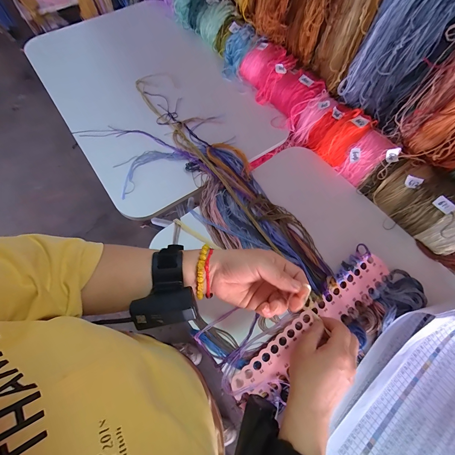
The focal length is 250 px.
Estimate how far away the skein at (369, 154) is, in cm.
45.1
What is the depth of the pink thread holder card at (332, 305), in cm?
36.4
